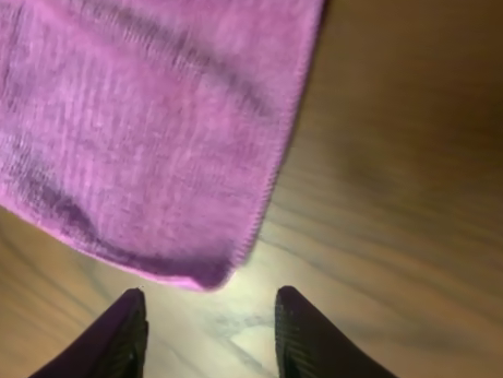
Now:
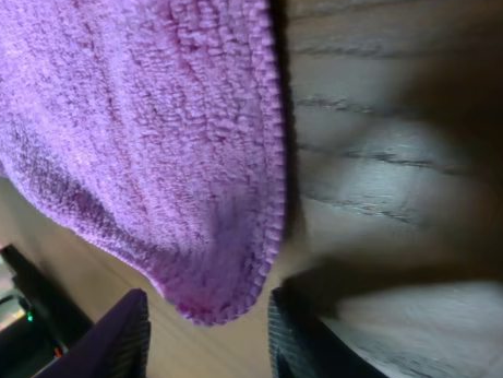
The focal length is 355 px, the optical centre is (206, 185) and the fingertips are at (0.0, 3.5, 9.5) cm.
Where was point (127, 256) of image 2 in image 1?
[107, 258]
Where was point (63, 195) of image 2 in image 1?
[54, 203]
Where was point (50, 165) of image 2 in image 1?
[45, 179]
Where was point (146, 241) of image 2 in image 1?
[128, 250]
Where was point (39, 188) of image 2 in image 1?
[29, 192]
